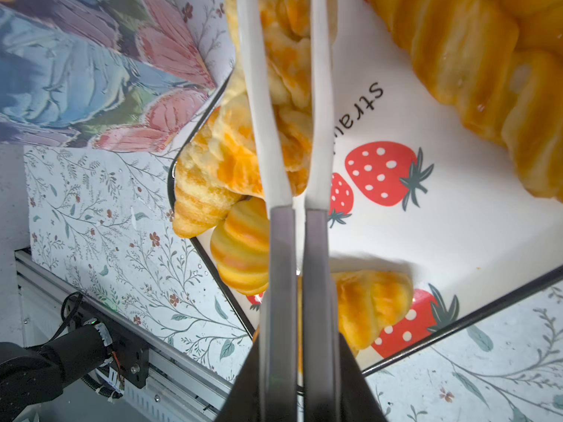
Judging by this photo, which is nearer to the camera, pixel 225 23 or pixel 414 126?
pixel 414 126

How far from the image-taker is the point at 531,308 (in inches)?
6.21

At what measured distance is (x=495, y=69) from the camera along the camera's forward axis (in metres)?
0.124

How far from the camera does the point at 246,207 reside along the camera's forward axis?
0.223 meters

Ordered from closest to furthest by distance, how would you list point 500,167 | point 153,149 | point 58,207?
point 500,167
point 153,149
point 58,207

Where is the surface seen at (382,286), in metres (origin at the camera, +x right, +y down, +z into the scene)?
(0.076, 0.052, 0.181)

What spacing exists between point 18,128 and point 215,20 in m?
0.182

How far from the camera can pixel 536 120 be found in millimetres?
115

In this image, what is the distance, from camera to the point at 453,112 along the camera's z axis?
0.528 feet

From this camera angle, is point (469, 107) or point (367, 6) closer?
point (469, 107)

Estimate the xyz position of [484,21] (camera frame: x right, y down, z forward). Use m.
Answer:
(0.110, -0.096, 0.124)

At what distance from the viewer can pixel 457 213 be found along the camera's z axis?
0.168 meters

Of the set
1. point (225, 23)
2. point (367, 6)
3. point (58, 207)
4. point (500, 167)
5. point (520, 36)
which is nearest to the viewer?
point (520, 36)

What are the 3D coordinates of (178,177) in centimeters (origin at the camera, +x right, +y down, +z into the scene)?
(-9.0, -2.8, 22.7)

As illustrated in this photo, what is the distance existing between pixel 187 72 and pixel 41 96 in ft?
0.335

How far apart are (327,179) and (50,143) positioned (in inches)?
10.10

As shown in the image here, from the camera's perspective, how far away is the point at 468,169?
16.2cm

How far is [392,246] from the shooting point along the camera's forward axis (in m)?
0.193

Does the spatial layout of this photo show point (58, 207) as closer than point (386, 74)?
No

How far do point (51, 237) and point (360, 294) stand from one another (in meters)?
0.552

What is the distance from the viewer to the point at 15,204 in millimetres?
548

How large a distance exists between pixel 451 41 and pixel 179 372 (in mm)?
435

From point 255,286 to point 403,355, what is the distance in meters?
0.130
